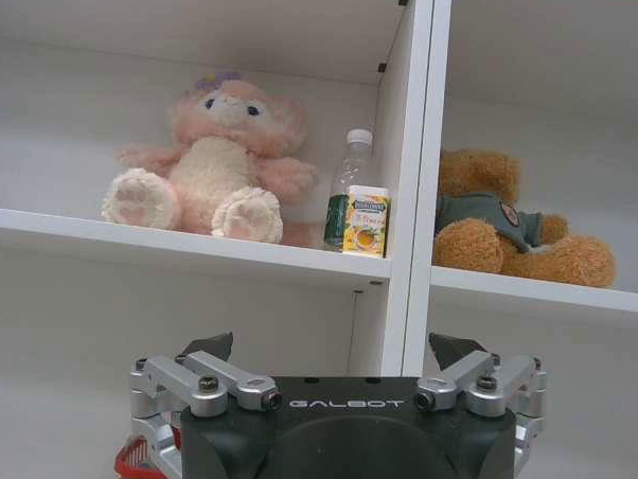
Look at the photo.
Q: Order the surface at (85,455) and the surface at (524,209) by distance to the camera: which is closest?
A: the surface at (85,455)
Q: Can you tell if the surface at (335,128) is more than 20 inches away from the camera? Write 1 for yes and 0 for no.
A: 1
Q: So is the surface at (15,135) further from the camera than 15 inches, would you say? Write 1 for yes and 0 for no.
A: 1
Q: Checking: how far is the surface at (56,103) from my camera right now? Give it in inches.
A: 25.7 inches
